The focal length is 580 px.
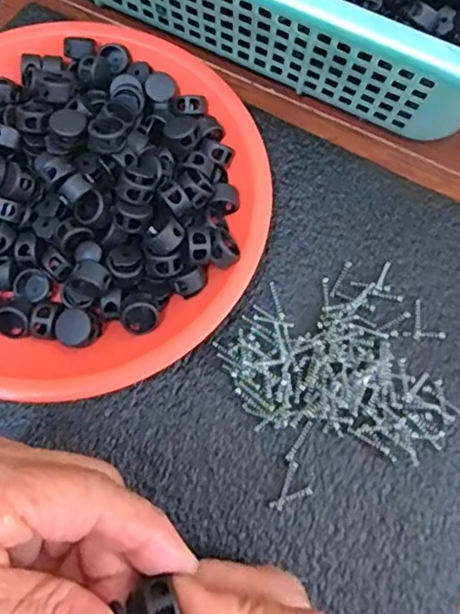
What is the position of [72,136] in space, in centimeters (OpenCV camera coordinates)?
(-7.3, -7.9, 25.2)

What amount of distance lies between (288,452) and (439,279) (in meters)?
0.12

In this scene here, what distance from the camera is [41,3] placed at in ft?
1.06

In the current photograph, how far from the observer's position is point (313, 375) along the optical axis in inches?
10.94

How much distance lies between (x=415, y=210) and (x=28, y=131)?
20.5 centimetres

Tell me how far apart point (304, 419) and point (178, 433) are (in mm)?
57

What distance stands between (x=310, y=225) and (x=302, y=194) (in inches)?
0.73

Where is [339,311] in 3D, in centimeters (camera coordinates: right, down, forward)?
(5.2, -0.1, 28.7)

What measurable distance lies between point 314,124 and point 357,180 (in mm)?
46

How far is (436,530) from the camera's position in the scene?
0.27 meters

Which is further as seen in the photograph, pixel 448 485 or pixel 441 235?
pixel 441 235

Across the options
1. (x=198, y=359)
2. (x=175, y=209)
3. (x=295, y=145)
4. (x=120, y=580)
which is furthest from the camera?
(x=295, y=145)

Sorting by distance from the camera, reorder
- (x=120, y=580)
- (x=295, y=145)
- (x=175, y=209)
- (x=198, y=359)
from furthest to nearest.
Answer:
(x=295, y=145) > (x=198, y=359) > (x=175, y=209) > (x=120, y=580)

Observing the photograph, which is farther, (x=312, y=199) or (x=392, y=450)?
(x=312, y=199)

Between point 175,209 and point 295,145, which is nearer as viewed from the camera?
point 175,209

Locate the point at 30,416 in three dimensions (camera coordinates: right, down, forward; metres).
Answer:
(-0.089, 0.045, 0.266)

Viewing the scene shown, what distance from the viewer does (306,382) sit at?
277 millimetres

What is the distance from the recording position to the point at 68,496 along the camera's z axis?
0.608ft

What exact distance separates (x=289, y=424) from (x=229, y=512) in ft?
0.14

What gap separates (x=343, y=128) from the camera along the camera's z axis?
33.2 centimetres

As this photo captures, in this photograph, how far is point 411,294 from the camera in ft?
0.98

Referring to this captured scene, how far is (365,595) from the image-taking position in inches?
10.41

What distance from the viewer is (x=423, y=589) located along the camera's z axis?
26.7 cm
